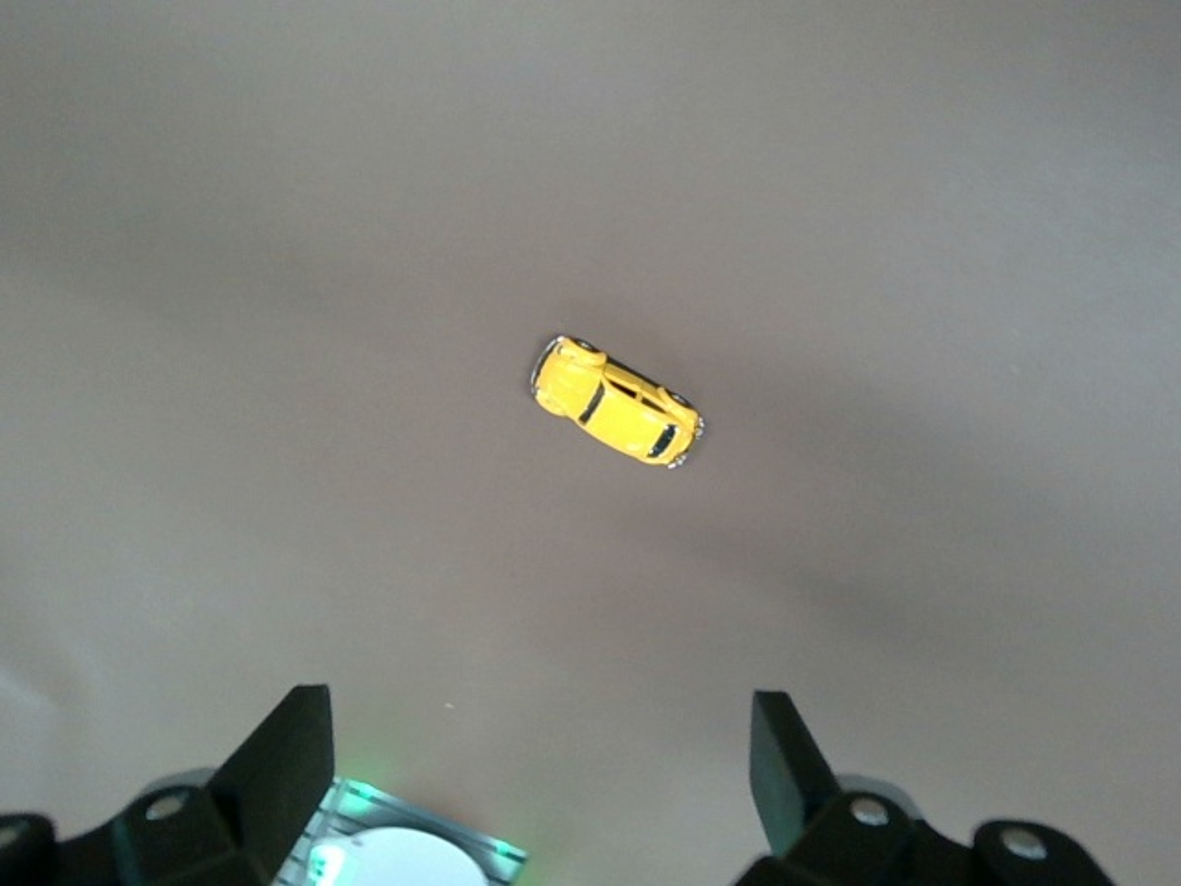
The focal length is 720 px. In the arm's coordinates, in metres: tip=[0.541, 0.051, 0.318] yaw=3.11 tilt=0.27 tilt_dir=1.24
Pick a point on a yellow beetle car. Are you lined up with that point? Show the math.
Yellow beetle car: at (624, 410)
Spot straight below the gripper: (611, 366)
Error right in the image ~ 0.009 m
Error up in the image ~ -0.023 m
Image right, in the arm's axes = (cos(yaw), sin(yaw)) = (cos(3.11), sin(3.11)) = (-1.000, 0.032)
Image up, in the arm's axes = (-sin(yaw), cos(yaw)) = (-0.032, -1.000)
Move = error right * image right + error up * image up = 0.009 * (-1.000, 0.032) + (-0.023) * (-0.032, -1.000) = (-0.008, 0.023) m
Target = tip + move = (0.541, 0.051) + (-0.008, 0.023) = (0.533, 0.074) m
Distance to move = sqrt((-0.008)**2 + 0.023**2) = 0.024 m
Lined up (within 0.02 m)? 0.024 >= 0.02, so no
